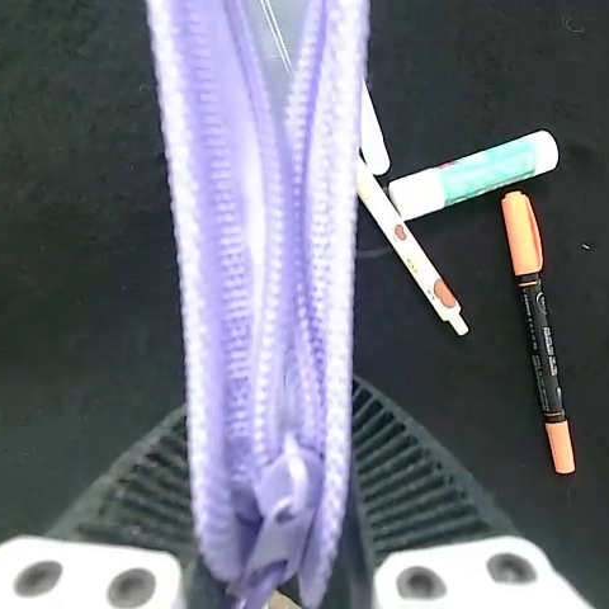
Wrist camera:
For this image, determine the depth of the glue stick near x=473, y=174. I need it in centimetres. I'd estimate 26.8 centimetres.
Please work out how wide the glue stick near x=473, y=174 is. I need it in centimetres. Just about 1.9 centimetres.
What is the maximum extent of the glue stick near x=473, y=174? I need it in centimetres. around 8.2 centimetres
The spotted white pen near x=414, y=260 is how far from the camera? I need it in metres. I'd say 0.274 metres.
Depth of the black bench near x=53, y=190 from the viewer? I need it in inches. That's 10.3 inches.
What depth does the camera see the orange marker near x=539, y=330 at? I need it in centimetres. I'd estimate 28.1 centimetres.
